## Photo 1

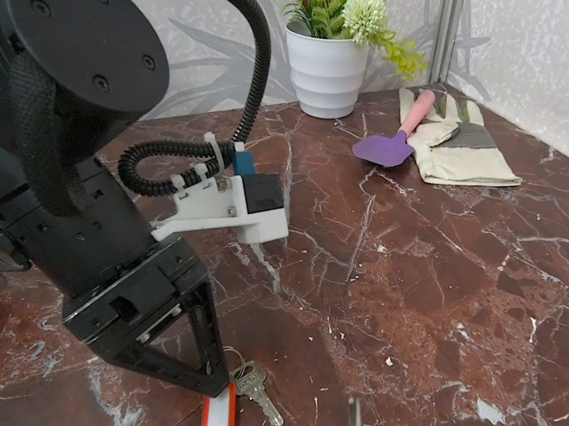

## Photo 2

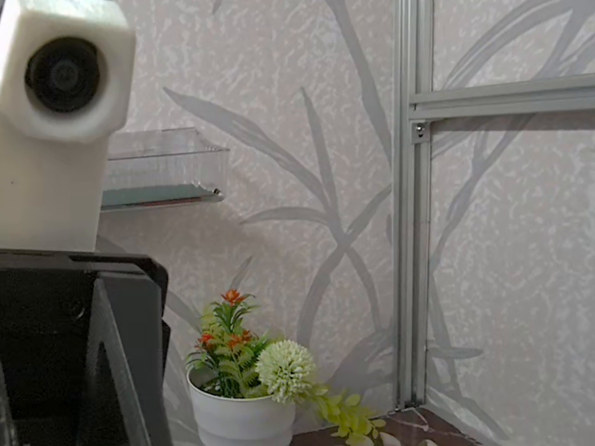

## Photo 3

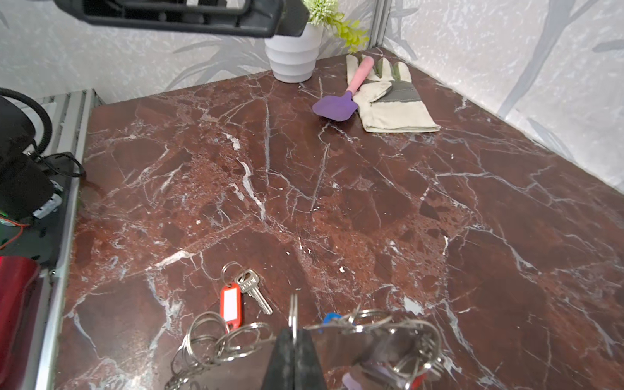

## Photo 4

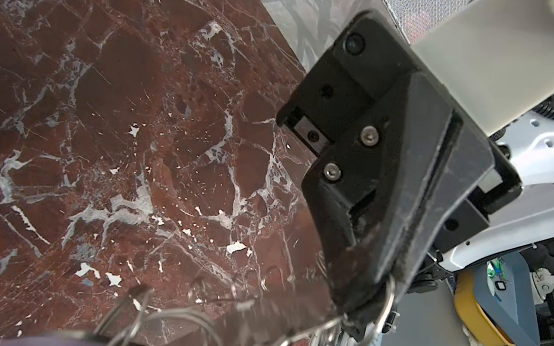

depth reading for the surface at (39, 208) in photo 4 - 0.286 meters.
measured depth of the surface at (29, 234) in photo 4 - 0.274 meters.
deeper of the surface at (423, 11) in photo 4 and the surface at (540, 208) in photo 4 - The surface at (423, 11) in photo 4.
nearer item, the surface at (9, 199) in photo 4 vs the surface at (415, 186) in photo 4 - The surface at (415, 186) in photo 4.
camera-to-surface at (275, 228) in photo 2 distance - 0.796 meters.
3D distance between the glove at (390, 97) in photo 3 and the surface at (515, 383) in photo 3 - 0.445 meters.
